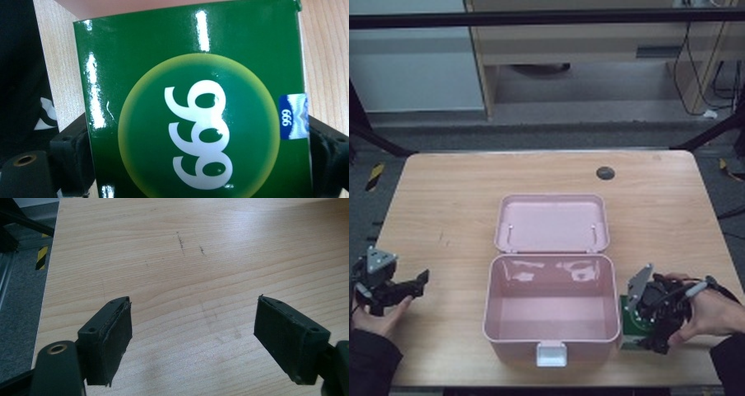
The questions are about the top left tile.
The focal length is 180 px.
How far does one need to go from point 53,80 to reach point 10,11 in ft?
0.256

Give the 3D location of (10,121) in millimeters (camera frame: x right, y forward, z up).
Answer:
(-197, 214, -28)

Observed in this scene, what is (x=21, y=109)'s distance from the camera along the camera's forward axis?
0.700 feet

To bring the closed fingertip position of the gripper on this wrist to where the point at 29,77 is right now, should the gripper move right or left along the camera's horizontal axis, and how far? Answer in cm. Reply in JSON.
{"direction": "left", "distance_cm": 16.7}

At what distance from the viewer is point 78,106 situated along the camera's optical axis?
0.133m

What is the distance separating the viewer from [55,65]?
0.132 meters

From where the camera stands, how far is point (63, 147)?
0.207 ft

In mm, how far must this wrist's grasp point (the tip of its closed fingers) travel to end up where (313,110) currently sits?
104

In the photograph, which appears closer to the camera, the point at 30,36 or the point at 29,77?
the point at 30,36

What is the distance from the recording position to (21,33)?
0.156 metres

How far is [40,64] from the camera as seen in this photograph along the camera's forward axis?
0.192 m

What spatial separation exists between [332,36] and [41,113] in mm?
316

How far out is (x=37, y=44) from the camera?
0.170 meters

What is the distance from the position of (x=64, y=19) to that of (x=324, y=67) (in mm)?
200

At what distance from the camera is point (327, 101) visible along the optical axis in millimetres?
139

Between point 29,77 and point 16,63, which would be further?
point 29,77

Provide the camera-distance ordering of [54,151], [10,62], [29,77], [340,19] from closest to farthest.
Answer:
[54,151]
[340,19]
[10,62]
[29,77]

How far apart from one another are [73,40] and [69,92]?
1.51 inches

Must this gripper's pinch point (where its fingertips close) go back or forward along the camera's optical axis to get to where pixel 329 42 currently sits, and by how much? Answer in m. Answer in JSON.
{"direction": "forward", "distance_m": 0.024}

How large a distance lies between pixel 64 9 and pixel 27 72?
10.0cm

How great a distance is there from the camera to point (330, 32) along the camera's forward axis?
0.447 ft

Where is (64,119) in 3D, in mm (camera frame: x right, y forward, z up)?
(-82, 133, -15)

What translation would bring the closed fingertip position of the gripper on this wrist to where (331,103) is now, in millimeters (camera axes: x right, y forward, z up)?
(114, 27, 3)

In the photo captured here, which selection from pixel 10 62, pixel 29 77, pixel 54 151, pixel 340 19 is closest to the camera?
pixel 54 151

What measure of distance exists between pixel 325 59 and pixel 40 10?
21.7 cm

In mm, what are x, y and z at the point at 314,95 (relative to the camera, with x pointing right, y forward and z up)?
(110, 139, 3)

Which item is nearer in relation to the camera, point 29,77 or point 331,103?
point 331,103
